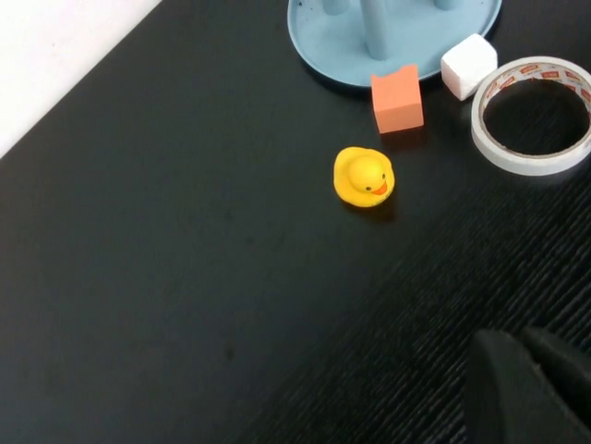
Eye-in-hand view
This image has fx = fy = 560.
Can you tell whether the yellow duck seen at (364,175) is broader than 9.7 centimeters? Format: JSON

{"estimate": false}

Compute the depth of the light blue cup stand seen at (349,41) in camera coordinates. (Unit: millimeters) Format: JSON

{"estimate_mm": 549}

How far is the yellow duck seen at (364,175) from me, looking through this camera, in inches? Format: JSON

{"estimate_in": 17.5}

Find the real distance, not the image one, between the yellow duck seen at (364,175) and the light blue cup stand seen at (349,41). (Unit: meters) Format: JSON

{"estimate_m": 0.175}

